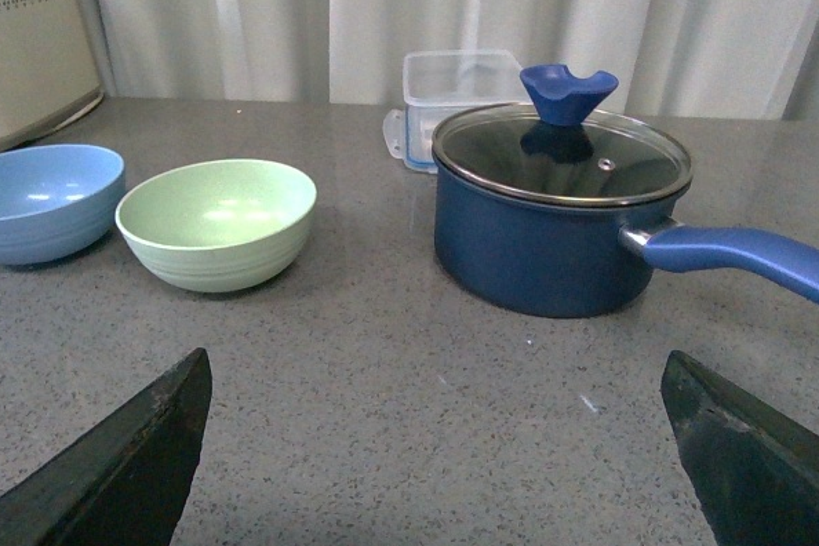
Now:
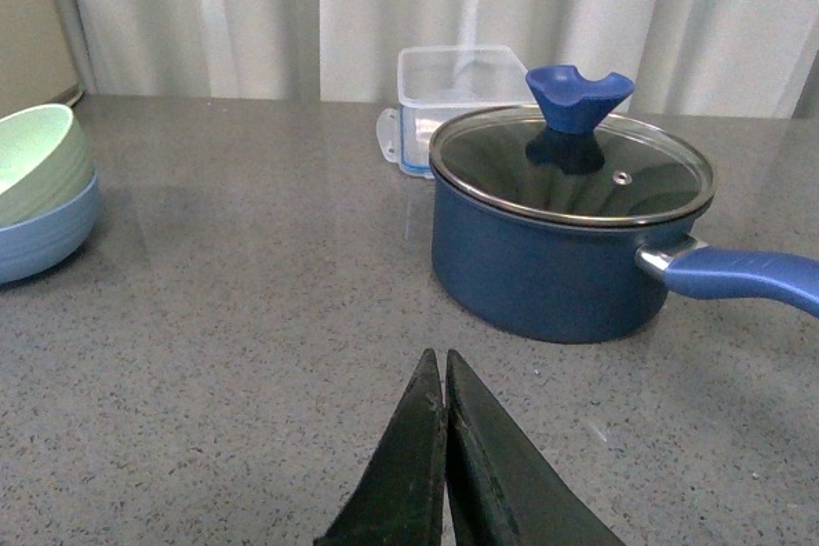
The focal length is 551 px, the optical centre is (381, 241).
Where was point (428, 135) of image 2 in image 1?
[431, 131]
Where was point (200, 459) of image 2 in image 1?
[225, 413]
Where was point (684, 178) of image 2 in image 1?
[664, 165]
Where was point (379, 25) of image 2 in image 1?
[386, 30]
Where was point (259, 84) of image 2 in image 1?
[272, 87]
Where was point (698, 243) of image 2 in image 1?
[676, 223]
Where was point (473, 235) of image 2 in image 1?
[471, 217]
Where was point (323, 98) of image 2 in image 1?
[332, 100]
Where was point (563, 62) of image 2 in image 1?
[556, 63]
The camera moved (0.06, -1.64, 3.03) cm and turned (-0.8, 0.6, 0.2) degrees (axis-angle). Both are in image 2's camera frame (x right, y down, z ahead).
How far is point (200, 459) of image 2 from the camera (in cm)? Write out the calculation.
Same point in image 1: (225, 413)
Lens distortion: small
With the camera's turn undone = (225, 413) rotated by (0.8, -0.6, -0.2) degrees = (220, 406)
Disparity in y = 406 - 459 = -53 px
Pixels from centre = 406 - 241 = 165 px
Depth = (focal length * move down - pixels from centre * move ahead) / disparity = (551 * (-1.64) - 165 * 3.03) / (-53) = (-903.64 - 499.95) / (-53) = -1403.59 / (-53) = 26.5 cm
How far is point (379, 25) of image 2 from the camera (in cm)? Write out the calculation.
Same point in image 1: (386, 30)
Lens distortion: small
With the camera's turn undone = (386, 30) rotated by (0.8, -0.6, -0.2) degrees = (379, 21)
Disparity in y = 21 - 25 = -4 px, too small to triangulate
Estimated depth ~ 66.0 cm
